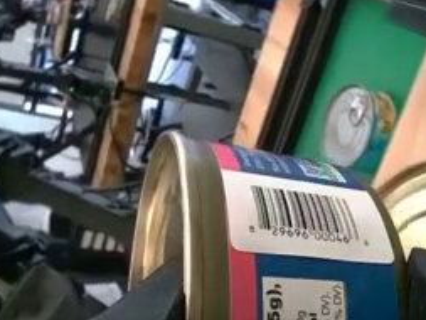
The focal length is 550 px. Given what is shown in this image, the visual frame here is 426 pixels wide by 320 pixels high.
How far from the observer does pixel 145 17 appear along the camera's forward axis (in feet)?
5.363

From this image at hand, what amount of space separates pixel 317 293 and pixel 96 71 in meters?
2.086

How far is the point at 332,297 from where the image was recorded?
8.9 centimetres

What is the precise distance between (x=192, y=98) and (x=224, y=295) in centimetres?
301.8

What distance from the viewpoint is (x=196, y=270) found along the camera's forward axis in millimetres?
85

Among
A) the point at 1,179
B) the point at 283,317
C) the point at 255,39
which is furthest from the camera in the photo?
the point at 255,39

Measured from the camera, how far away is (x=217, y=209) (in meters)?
0.091

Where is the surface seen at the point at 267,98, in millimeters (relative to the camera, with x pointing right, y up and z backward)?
(78, 86, -780)

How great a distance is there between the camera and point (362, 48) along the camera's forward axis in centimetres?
58.0

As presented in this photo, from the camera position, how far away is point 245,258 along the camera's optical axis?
0.088m

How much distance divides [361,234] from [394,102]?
450 mm

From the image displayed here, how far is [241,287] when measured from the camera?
0.281 ft

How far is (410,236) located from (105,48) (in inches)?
86.90

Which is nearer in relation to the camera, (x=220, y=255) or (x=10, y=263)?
(x=220, y=255)

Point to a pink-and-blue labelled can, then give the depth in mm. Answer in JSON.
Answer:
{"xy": [276, 309], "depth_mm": 86}

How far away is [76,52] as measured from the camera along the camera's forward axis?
2.575 metres

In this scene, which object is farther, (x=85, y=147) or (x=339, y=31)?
(x=85, y=147)

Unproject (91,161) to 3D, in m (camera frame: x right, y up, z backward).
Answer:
(-0.407, -0.005, -1.909)
